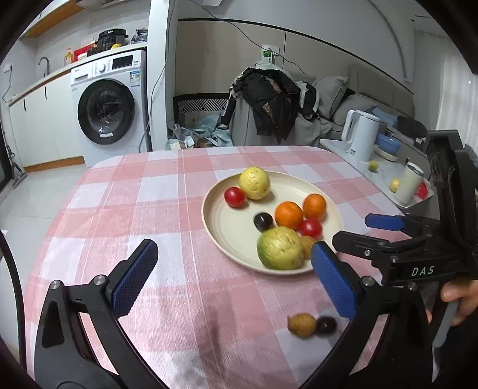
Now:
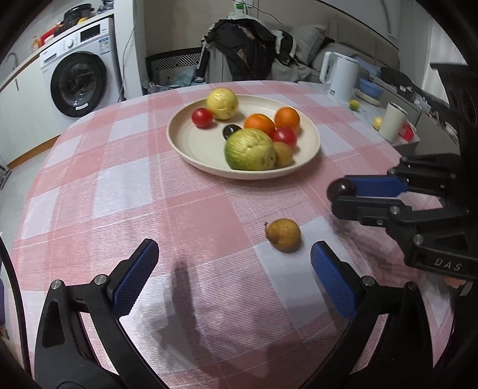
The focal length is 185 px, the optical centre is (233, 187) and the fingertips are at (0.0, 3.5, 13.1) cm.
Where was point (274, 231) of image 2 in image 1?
[295, 325]
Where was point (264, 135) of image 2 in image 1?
[295, 236]
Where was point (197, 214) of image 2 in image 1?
[228, 302]
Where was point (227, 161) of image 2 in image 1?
[260, 258]
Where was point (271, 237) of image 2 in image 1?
[292, 329]
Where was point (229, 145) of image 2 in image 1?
[263, 246]
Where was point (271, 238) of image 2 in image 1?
[291, 329]
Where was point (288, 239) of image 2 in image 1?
[306, 332]
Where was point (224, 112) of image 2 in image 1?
[257, 194]
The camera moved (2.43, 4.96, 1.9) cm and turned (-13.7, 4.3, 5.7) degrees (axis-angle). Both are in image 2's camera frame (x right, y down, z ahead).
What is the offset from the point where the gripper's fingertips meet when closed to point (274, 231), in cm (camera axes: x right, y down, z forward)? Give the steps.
In image 1: (295, 325)
Lens distortion: too large to triangulate
Depth by eye ~ 12.9 cm
Right of the camera ~ 3.0 cm
Down from the camera ~ 3.2 cm
Offset = (right, down, depth) - fingertips = (3.0, 3.2, 12.9) - (0.0, 3.5, 13.1) = (3.0, -0.3, -0.2) cm
Would closing now pinch that exact spot? maybe
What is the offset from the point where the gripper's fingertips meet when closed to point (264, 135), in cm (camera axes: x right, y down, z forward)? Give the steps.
In image 1: (295, 236)
Lens distortion: too large to triangulate
Depth by eye ~ 16.1 cm
Right of the camera ~ 2.8 cm
Down from the camera ~ -4.7 cm
Offset = (right, down, depth) - fingertips = (2.8, -4.7, 16.1) - (0.0, 3.5, 13.1) = (2.8, -8.2, 3.0) cm
Would closing now pinch that exact spot? no
